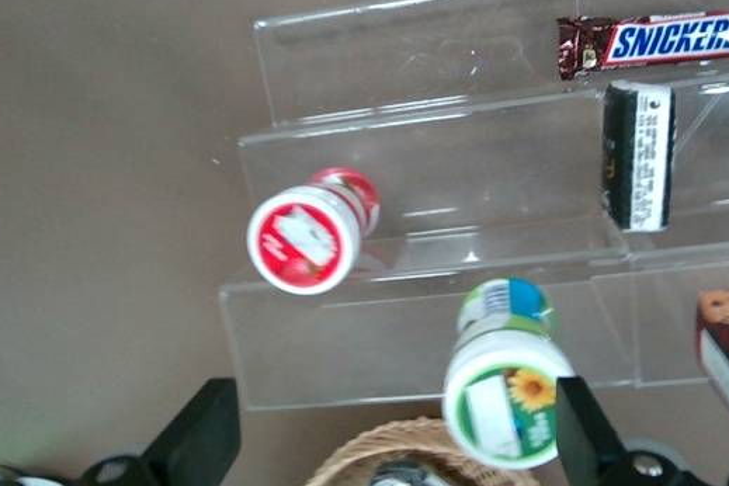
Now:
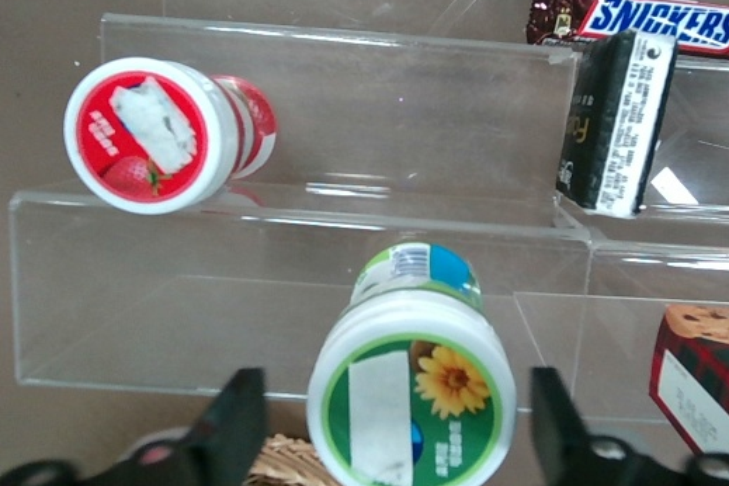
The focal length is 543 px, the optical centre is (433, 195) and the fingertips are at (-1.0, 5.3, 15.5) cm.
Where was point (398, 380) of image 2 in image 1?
[499, 393]
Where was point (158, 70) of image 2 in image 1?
[299, 200]
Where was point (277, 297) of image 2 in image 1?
[406, 330]
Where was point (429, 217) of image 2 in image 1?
[504, 255]
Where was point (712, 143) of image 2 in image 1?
out of view
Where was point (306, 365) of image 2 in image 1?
[436, 374]
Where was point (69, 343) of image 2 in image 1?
[275, 381]
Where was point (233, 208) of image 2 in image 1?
[363, 272]
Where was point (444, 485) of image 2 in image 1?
[540, 452]
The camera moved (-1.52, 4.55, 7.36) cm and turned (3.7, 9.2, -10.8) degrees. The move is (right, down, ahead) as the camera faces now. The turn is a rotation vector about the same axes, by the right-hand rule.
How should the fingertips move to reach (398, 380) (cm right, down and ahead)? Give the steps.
Match in image 1: (499, 393)
Lens distortion: small
Corrected for the turn = (499, 393) rotated by (-3.7, -9.2, 10.8) degrees = (370, 434)
Parallax in y = 434 - 380 = 54 px
Pixels from centre = 434 - 195 = 239 px
Depth = (focal length · move down - pixels from centre · move ahead) / parallax = (543 · 4.55 - 239 · 7.36) / 54 = (2470.65 - 1759.04) / 54 = 711.61 / 54 = 13.2 cm
Right of the camera = (x - centre x) · depth / focal length = (398 - 433) · 13.2 / 543 = -0.9 cm
Down from the camera = (y - centre y) · depth / focal length = (380 - 195) · 13.2 / 543 = 4.5 cm
Offset = (right, down, depth) - fingertips = (-0.9, 4.5, 13.2) - (-1.0, 5.3, 15.5) = (0.1, -0.8, -2.3) cm
Would closing now pinch that exact spot? maybe
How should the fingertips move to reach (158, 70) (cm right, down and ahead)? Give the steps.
Match in image 1: (299, 200)
Lens distortion: small
Corrected for the turn = (299, 200) rotated by (-3.7, -9.2, 10.8) degrees = (200, 201)
Parallax in y = 201 - 70 = 131 px
Pixels from centre = 201 - 195 = 6 px
Depth = (focal length · move down - pixels from centre · move ahead) / parallax = (543 · 4.55 - 6 · 7.36) / 131 = (2470.65 - 44.16) / 131 = 2426.49 / 131 = 18.5 cm
Right of the camera = (x - centre x) · depth / focal length = (158 - 433) · 18.5 / 543 = -9.4 cm
Down from the camera = (y - centre y) · depth / focal length = (70 - 195) · 18.5 / 543 = -4.3 cm
Offset = (right, down, depth) - fingertips = (-9.4, -4.3, 18.5) - (-1.0, 5.3, 15.5) = (-8.4, -9.6, 3.0) cm
Would closing now pinch that exact spot? no
